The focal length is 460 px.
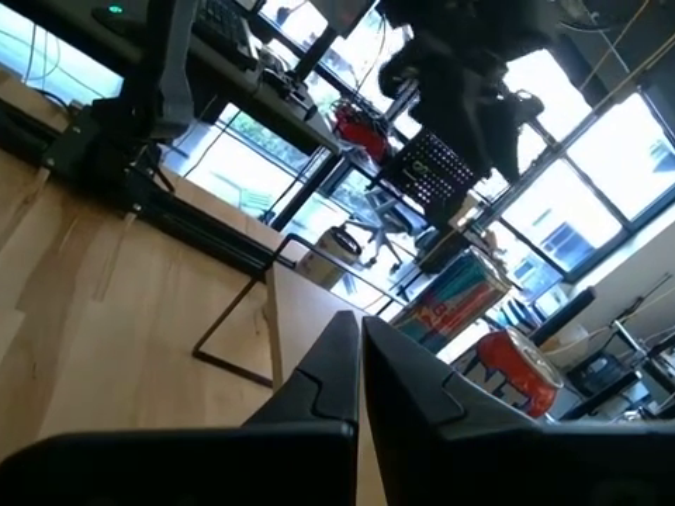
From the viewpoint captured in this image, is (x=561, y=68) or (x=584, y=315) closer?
(x=561, y=68)

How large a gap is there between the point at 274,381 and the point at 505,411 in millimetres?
280

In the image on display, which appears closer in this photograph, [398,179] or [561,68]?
[398,179]

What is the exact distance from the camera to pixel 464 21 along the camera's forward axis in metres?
0.393

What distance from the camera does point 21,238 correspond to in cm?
44.3

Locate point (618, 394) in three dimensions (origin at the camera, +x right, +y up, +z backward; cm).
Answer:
(222.9, -112.4, -363.9)

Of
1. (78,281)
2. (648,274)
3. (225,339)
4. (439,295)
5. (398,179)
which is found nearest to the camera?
(439,295)

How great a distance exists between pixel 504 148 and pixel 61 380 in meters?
0.421

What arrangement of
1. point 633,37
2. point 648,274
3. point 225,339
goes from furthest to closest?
point 648,274 → point 633,37 → point 225,339

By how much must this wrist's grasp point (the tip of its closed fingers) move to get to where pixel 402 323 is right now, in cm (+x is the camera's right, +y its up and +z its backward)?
(5.2, -4.7, -31.4)

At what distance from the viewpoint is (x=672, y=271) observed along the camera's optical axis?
4203 millimetres

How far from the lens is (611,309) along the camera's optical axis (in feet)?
14.489

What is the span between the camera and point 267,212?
2981 mm

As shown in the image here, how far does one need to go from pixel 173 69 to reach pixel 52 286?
273mm

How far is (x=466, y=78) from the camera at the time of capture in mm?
357

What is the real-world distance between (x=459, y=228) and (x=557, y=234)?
6.773ft

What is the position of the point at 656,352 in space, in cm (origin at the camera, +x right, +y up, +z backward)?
(211.7, -65.9, -304.7)

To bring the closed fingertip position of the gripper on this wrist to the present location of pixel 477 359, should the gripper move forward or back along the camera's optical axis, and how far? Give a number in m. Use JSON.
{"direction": "forward", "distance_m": 0.205}

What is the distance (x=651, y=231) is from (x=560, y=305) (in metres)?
1.060

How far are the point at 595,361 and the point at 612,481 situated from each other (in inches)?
193.12

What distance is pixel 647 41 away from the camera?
138.79 inches

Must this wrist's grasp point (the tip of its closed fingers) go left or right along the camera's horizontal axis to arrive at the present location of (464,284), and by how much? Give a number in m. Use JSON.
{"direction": "right", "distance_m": 0.101}

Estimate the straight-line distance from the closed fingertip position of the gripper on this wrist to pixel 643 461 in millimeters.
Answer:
75

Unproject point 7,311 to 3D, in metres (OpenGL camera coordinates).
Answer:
(-0.280, -0.050, -0.378)

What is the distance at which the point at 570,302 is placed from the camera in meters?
4.494

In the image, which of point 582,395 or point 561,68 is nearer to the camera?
point 561,68

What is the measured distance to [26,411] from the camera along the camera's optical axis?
13.00 inches
